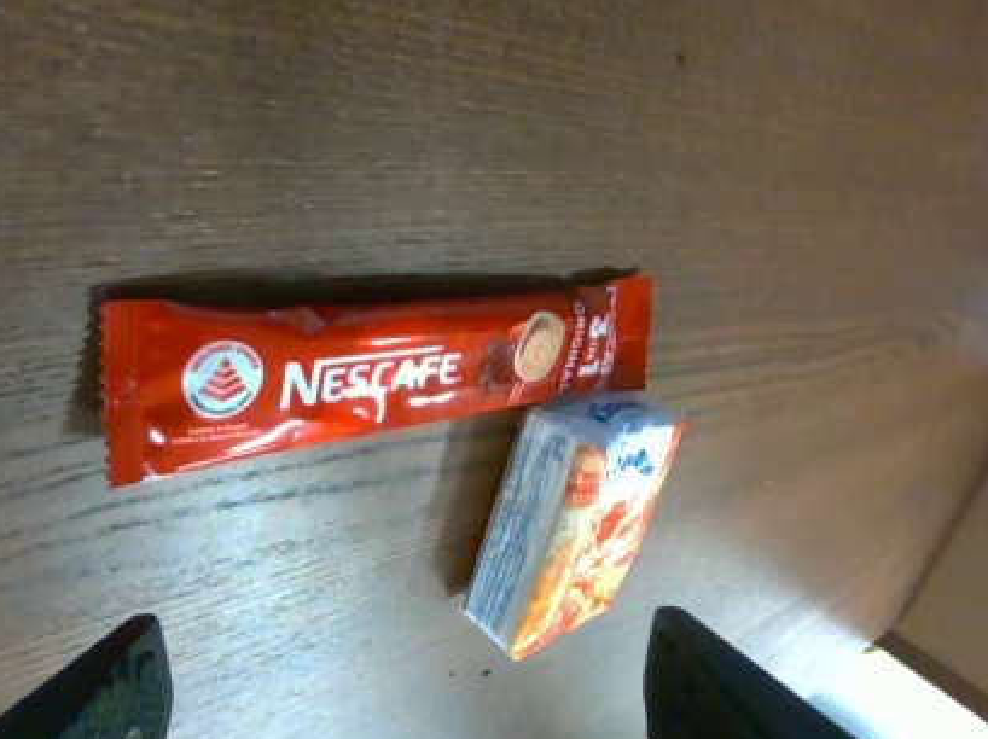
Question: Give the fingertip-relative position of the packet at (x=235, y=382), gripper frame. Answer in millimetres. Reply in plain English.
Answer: I'd say 32 mm to the left, 7 mm up and 59 mm forward.

